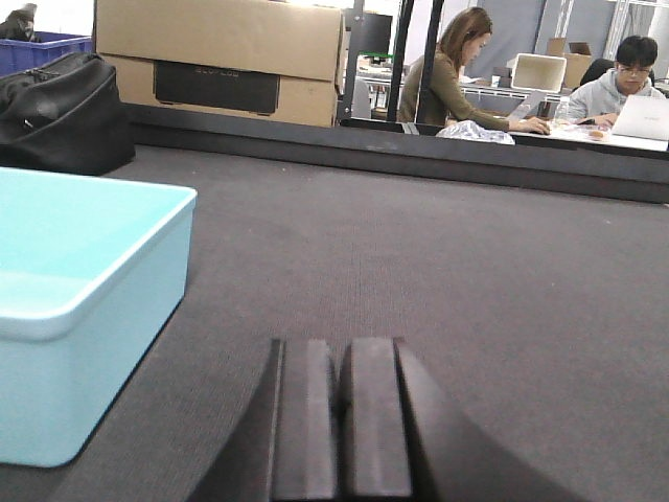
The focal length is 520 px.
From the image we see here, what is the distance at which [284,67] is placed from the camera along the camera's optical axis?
1015 millimetres

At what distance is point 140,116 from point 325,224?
536 mm

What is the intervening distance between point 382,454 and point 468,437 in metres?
0.01

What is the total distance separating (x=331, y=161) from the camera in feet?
3.43

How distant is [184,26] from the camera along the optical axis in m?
0.99

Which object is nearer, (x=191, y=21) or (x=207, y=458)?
(x=207, y=458)

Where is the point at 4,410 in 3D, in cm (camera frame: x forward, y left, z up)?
(26.8, 17.1, -9.1)

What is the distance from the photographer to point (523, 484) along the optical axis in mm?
66

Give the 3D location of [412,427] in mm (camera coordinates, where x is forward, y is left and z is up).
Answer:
(82, -12, -31)

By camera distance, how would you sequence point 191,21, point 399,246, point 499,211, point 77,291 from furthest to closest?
1. point 191,21
2. point 499,211
3. point 399,246
4. point 77,291

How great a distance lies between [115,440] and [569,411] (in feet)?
1.02

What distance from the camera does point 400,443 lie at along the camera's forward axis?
8.1cm

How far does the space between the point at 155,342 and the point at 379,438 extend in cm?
36.6

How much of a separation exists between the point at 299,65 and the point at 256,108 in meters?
0.12

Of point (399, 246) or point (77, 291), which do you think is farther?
point (399, 246)

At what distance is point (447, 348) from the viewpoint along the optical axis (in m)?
0.45

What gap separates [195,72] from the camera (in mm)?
1020

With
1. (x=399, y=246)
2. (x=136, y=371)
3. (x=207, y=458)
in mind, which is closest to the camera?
(x=207, y=458)

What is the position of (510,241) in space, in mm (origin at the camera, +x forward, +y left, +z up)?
(726, -245, -9)

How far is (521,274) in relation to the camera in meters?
0.62

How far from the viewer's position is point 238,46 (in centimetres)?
100.3

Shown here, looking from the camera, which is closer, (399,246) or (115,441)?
(115,441)

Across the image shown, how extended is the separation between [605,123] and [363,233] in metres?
2.02
